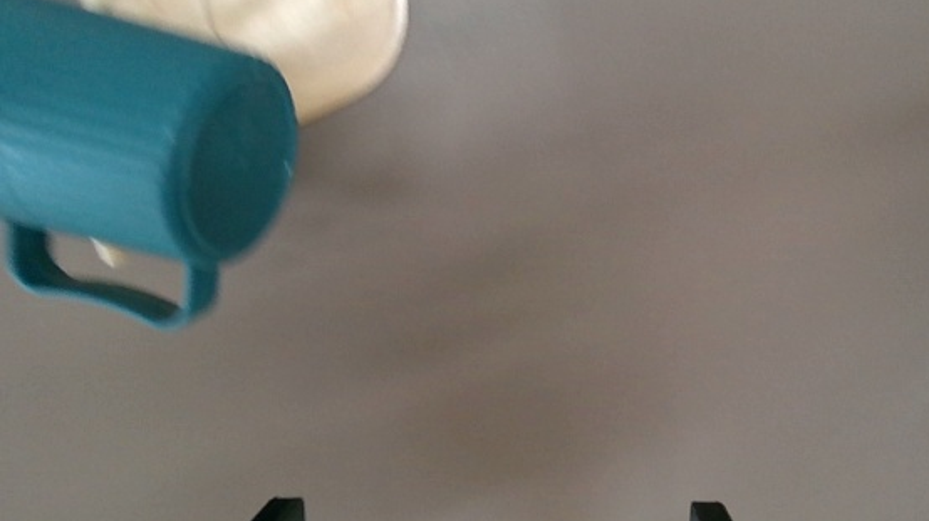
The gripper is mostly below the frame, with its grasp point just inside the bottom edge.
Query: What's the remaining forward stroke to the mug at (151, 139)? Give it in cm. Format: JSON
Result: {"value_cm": 4.0}
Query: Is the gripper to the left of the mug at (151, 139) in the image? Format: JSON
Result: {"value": false}
